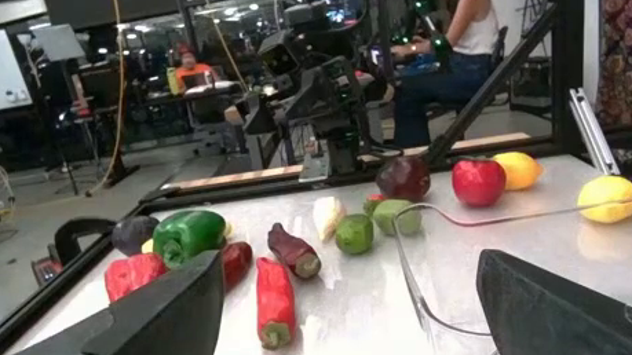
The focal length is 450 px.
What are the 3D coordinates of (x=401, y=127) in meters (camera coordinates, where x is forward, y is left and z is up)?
(2.794, -0.529, 0.310)

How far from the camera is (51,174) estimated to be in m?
5.001

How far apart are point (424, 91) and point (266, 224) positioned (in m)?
2.152

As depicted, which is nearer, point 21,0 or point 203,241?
point 203,241

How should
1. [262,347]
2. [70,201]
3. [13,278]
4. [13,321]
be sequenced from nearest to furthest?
[262,347] < [13,321] < [13,278] < [70,201]

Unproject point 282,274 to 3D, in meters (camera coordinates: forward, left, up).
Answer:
(0.440, 0.033, -0.097)

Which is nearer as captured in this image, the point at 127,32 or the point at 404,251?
the point at 404,251

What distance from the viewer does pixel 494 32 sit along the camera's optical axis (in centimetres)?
242.9

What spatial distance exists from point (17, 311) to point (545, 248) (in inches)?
22.73

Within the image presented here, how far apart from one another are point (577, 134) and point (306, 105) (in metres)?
0.451

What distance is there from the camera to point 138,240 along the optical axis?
0.579 meters

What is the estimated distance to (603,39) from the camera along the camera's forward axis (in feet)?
10.704

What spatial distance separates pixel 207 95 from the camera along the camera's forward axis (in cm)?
433.7

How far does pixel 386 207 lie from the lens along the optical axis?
54.8 cm

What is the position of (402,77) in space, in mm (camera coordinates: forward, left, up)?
(2614, -501, 576)

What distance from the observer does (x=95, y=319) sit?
68 millimetres

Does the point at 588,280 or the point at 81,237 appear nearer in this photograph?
the point at 588,280

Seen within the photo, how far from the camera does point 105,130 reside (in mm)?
4677

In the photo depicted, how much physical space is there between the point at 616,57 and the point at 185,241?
356.1 cm

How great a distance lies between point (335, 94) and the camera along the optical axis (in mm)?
597

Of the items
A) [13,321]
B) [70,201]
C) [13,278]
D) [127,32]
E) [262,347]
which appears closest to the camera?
[262,347]

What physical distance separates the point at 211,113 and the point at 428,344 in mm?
4476

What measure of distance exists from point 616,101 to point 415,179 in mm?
3308
